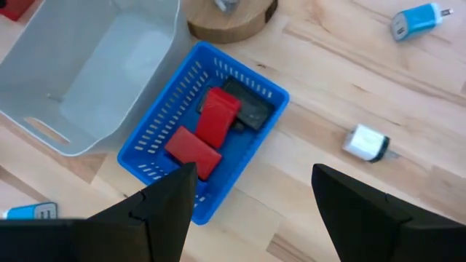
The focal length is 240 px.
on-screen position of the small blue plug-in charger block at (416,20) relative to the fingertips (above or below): Above.
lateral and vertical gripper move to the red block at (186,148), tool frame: Left 6.4 cm and down 5.6 cm.
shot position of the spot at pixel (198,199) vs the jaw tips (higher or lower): Lower.
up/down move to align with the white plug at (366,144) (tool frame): Down 4.1 cm.
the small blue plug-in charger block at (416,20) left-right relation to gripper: Right.
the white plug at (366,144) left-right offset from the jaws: Right 12.6 cm.
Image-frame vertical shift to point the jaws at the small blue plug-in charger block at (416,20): Up.
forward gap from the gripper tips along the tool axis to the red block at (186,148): 15.0 cm.
